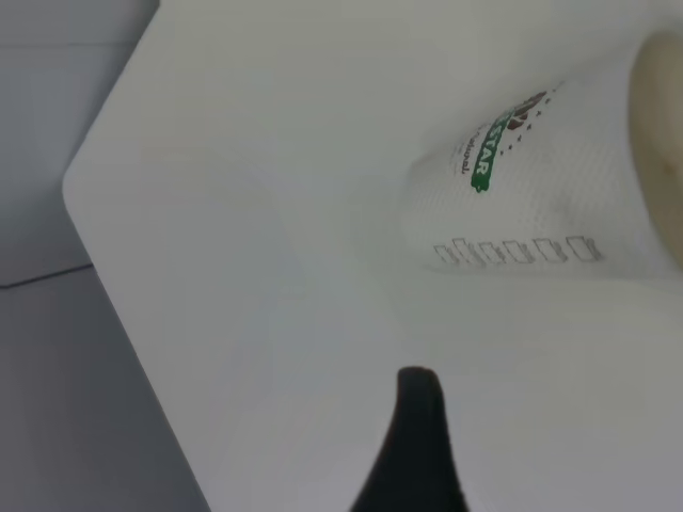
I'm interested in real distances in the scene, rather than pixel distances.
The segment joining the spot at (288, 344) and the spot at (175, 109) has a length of 0.198 m.
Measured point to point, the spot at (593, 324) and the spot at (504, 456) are 0.100 m apart.
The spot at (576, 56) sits 0.302 m from the camera.
